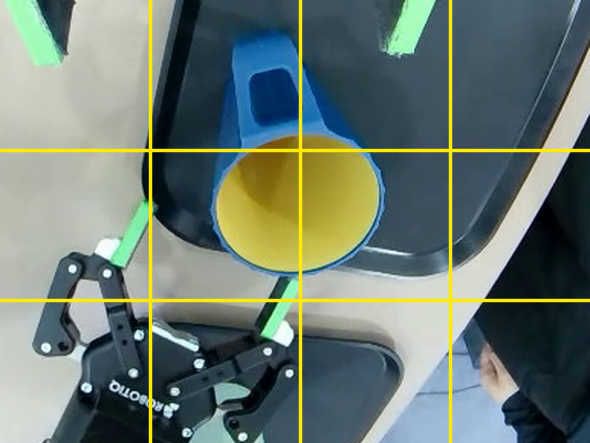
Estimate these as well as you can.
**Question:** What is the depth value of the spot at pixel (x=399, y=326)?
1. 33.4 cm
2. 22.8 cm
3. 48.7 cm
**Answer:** 3

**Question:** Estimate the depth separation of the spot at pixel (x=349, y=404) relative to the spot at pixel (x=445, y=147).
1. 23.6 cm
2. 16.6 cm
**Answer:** 2

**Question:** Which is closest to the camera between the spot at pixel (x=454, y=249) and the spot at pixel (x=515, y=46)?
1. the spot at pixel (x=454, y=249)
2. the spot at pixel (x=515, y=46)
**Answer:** 2

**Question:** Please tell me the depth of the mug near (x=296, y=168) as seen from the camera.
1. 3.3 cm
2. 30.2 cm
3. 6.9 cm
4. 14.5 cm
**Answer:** 2

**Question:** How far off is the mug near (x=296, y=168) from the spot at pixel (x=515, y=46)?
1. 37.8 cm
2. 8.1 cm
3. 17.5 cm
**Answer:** 3

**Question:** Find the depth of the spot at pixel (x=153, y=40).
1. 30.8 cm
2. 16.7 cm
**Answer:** 1

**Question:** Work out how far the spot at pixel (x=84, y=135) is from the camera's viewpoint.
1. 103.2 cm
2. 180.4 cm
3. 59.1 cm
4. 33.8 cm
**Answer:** 4

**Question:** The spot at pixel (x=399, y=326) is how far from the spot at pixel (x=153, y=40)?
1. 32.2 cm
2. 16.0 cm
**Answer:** 1

